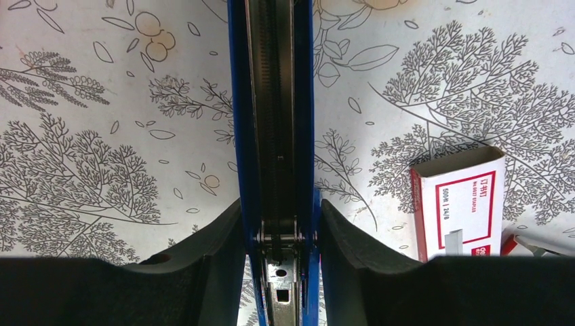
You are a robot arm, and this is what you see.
nearest to cam (the white-and-red box at <461, 204>|the blue stapler at <271, 102>) ... the blue stapler
range to pixel <199, 38> ... 113mm
d(the white-and-red box at <461, 204>, the blue stapler at <271, 102>) ... 109mm
camera distance pixel <37, 54> minus pixel <239, 16> ... 38mm
camera range to pixel <423, 185> ... 132mm
Euclidean pixel <22, 215>–pixel <228, 247> ... 137mm
distance from camera to pixel <22, 215> ... 151mm
pixel <228, 247> camera distance ... 89mm
